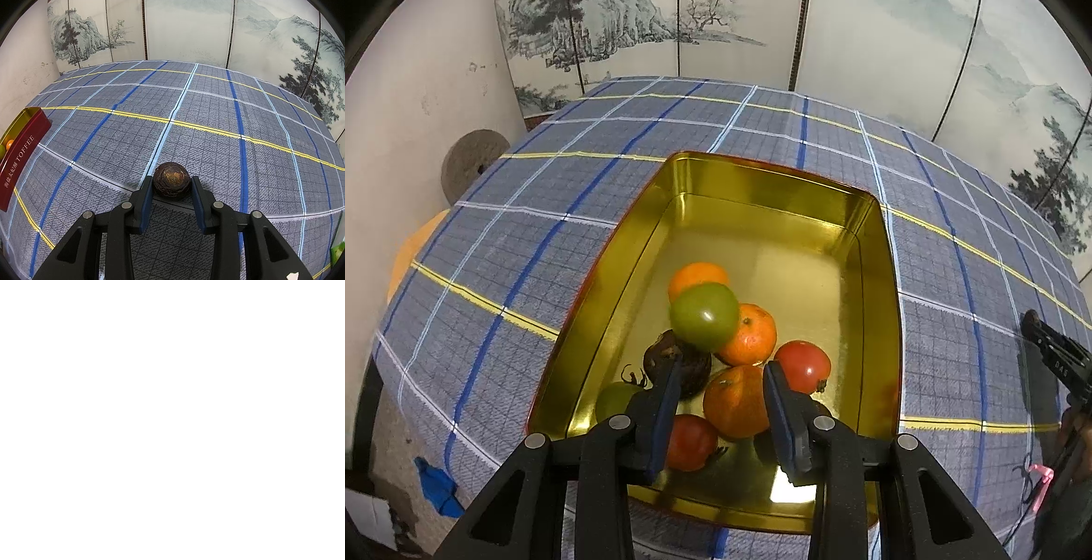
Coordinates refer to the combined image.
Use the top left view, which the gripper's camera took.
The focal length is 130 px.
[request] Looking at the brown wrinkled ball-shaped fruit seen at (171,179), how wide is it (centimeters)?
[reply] 3.2 centimeters
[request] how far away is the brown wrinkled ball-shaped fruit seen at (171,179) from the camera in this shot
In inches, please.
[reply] 4.2 inches
